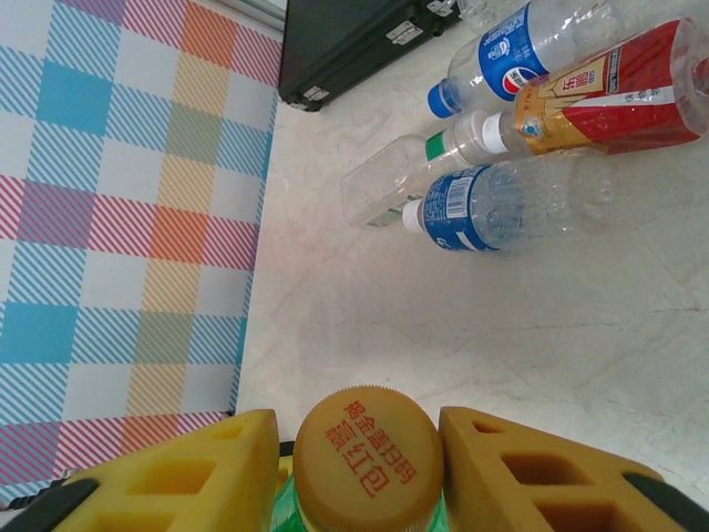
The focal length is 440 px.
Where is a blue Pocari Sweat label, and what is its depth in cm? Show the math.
Position in the image: (447, 204)
Endpoints: (454, 173), (462, 249)
Size in the image = √((462 - 454)² + (249 - 173)²) = 76 px
Physical size ≈ 5.7 cm
Depth = focal length · physical size / size in the image = 440 · 5.7 / 76 = 33.0 cm
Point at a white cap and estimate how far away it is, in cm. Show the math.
Position in the image: (410, 215)
Endpoints: (411, 201), (415, 232)
Size in the image = √((415 - 411)² + (232 - 201)²) = 31 px
Physical size ≈ 2.7 cm
Depth = focal length · physical size / size in the image = 440 · 2.7 / 31 = 38.3 cm
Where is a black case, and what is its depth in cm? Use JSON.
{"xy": [338, 41], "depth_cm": 47.4}
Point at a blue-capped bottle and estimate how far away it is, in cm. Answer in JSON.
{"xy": [550, 33], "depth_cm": 27.8}
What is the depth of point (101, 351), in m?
0.67
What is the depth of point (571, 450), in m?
0.07
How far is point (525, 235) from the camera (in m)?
0.28
